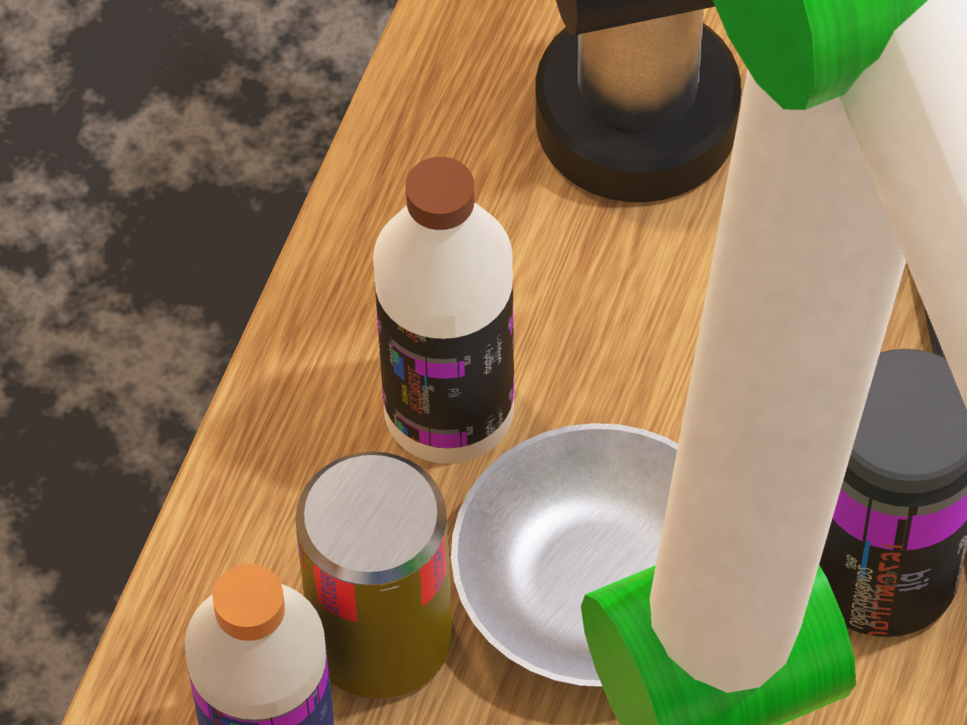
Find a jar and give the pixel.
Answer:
(902,500)

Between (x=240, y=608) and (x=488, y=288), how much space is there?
19.3 centimetres

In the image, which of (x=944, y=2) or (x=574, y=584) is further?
(x=574, y=584)

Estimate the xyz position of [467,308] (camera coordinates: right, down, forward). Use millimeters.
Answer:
(-7, -24, 1656)

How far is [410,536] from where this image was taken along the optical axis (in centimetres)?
161.3

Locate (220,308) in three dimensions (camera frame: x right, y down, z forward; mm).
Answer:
(-195, -40, 2758)

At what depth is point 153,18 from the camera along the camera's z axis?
2.895 metres

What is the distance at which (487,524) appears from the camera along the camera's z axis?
1.734m

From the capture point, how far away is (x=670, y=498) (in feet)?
4.522

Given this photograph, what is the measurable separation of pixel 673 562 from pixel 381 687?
32.6cm

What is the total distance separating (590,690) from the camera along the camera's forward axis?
1709mm

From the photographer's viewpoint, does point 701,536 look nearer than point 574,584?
Yes

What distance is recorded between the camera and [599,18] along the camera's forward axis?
5.642ft

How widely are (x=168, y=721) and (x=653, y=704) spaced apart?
0.321m

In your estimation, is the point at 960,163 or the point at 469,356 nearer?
the point at 960,163

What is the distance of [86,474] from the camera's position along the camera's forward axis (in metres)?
2.687

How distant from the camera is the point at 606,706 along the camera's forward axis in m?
1.704

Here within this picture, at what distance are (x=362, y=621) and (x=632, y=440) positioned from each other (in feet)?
0.598
